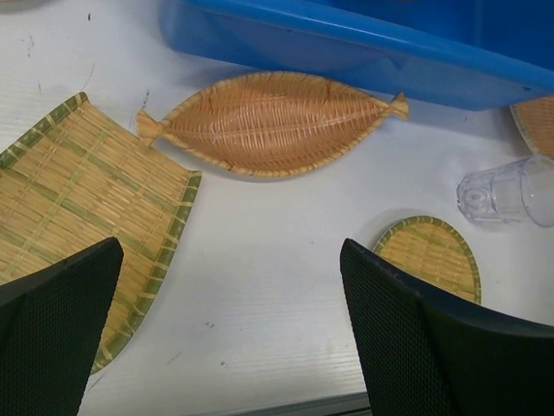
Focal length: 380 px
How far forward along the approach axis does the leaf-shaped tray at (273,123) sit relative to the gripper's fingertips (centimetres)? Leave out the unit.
23.9

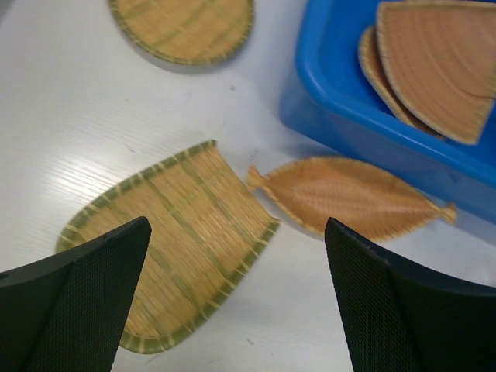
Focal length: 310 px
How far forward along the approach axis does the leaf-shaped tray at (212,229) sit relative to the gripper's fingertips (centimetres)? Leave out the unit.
10.2

